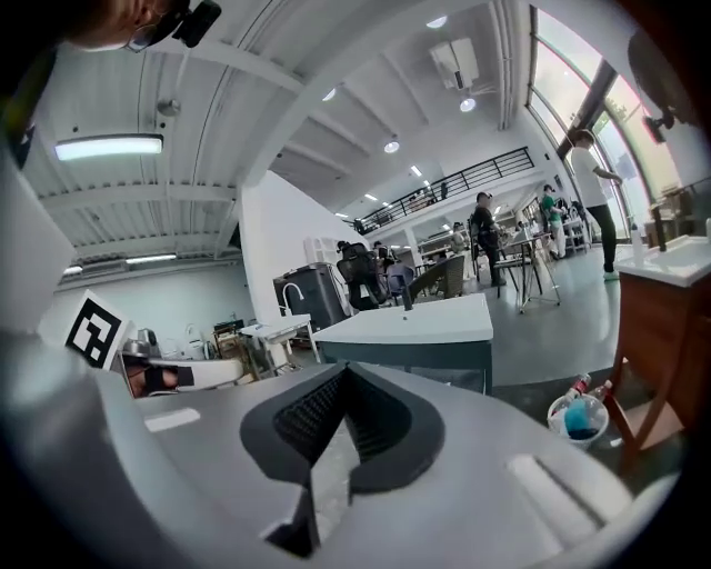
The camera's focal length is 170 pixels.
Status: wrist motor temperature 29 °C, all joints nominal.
What's the range from the camera to point (281,155)?

Point (281,155) sits about 4.94m away.

Can you tell how far point (288,259) is from the camera?

Its depth is about 3.13m.

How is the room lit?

Brightly, by ceiling lights and large windows

distance from camera to point (479,182)?

Point (479,182) sits about 4.49m away.

From the camera, how far is the sink at (418,328)?

Close to 0.49m.

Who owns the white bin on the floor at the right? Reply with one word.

Unknown

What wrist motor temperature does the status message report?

29 °C

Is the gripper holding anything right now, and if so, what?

Nothing that I can see

